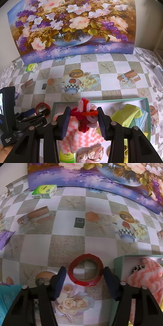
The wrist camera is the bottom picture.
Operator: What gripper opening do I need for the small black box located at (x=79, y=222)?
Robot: 0.8in
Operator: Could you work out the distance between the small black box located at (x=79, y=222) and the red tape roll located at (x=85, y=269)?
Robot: 3.7in
